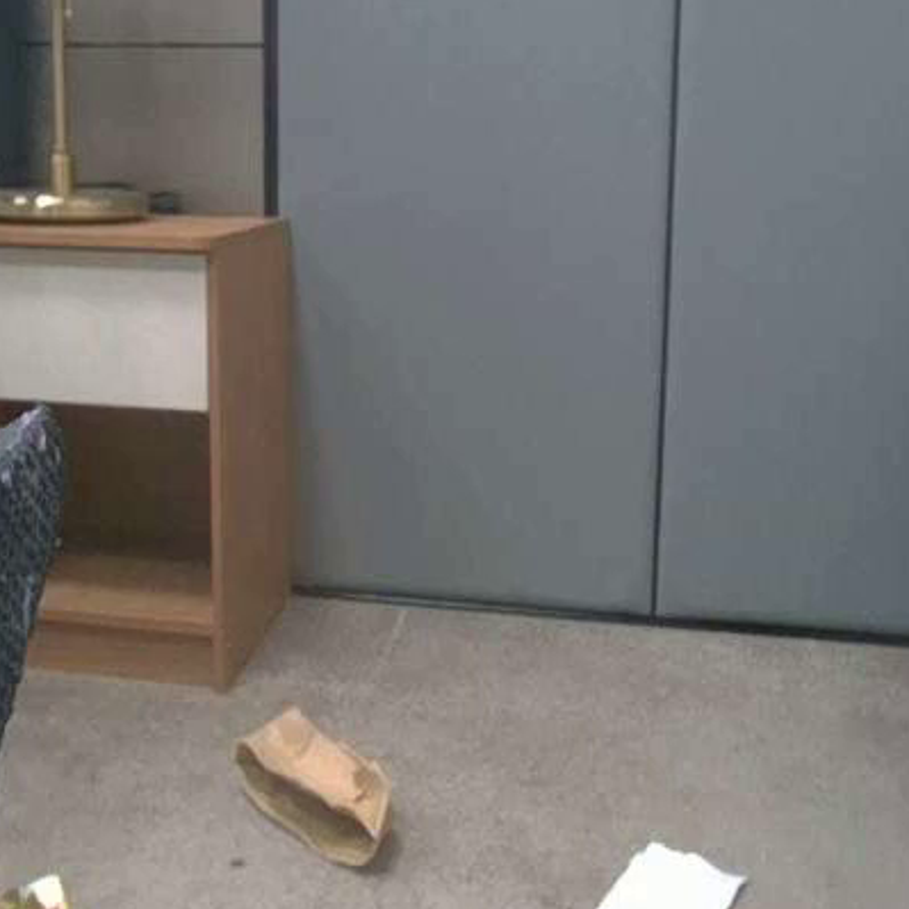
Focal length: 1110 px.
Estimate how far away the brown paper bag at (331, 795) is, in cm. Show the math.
Physical size ≈ 17.1 cm
Opposite edges: (250, 738), (384, 833)
Size in the image = √((384 - 250)² + (833 - 738)²) = 164 px
Depth = focal length · physical size / size in the image = 1110 · 17.1 / 164 = 115.7 cm
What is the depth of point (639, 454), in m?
1.524
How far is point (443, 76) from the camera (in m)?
1.492
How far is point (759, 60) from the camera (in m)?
1.420
